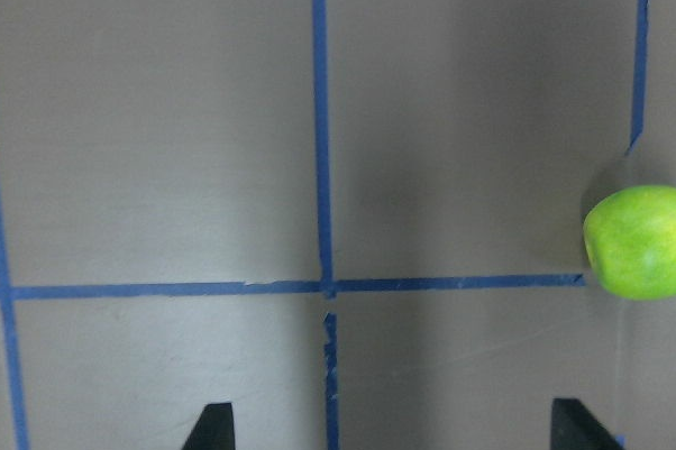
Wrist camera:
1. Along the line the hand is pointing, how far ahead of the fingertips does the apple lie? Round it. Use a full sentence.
Depth-wise, along the approach, the apple lies in front of the fingers by 22 centimetres.
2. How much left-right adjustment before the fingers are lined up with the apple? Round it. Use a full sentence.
Relative to the jaws, the side-to-side position of the apple is 20 centimetres to the right.
